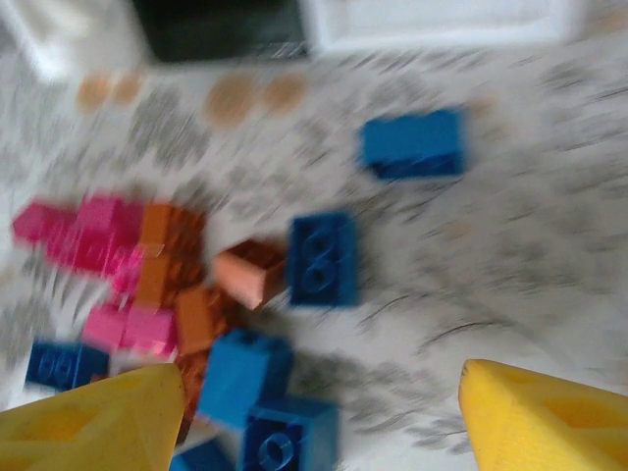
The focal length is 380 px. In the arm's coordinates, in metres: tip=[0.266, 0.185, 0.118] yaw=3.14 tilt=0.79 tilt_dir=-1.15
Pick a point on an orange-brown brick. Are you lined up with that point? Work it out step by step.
Orange-brown brick: pixel (249, 269)
Spot straight below the gripper: (402, 359)
Error right in the image ≈ -0.065 m
Error up in the image ≈ 0.045 m
Image right, in the arm's axes = (cos(yaw), sin(yaw)) = (cos(3.14), sin(3.14)) = (-1.000, 0.002)
Image up, in the arm's axes = (-sin(yaw), cos(yaw)) = (-0.002, -1.000)
Move = error right × image right + error up × image up = -0.065 × (-1.000, 0.002) + 0.045 × (-0.002, -1.000) = (0.065, -0.045) m
Target = tip + move = (0.266, 0.185) + (0.065, -0.045) = (0.331, 0.140) m
Distance to move = √(0.065² + (-0.045)²) = 0.079 m
Lined up (within 0.02 m)? 0.079 ≥ 0.02, so no
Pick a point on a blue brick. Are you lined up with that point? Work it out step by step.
Blue brick: pixel (249, 367)
Spot straight below the gripper: (402, 359)
Error right in the image ≈ -0.067 m
Error up in the image ≈ -0.002 m
Image right, in the arm's axes = (cos(yaw), sin(yaw)) = (cos(3.14), sin(3.14)) = (-1.000, 0.002)
Image up, in the arm's axes = (-sin(yaw), cos(yaw)) = (-0.002, -1.000)
Move = error right × image right + error up × image up = -0.067 × (-1.000, 0.002) + (-0.002) × (-0.002, -1.000) = (0.067, 0.002) m
Target = tip + move = (0.266, 0.185) + (0.067, 0.002) = (0.333, 0.187) m
Distance to move = √(0.067² + 0.002²) = 0.067 m
Lined up (within 0.02 m)? 0.067 ≥ 0.02, so no
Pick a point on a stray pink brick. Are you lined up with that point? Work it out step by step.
Stray pink brick: pixel (35, 223)
Spot straight below the gripper: (402, 359)
Error right in the image ≈ -0.244 m
Error up in the image ≈ 0.093 m
Image right, in the arm's axes = (cos(yaw), sin(yaw)) = (cos(3.14), sin(3.14)) = (-1.000, 0.002)
Image up, in the arm's axes = (-sin(yaw), cos(yaw)) = (-0.002, -1.000)
Move = error right × image right + error up × image up = -0.244 × (-1.000, 0.002) + 0.093 × (-0.002, -1.000) = (0.244, -0.093) m
Target = tip + move = (0.266, 0.185) + (0.244, -0.093) = (0.510, 0.092) m
Distance to move = √(0.244² + (-0.093)²) = 0.261 m
Lined up (within 0.02 m)? 0.261 ≥ 0.02, so no
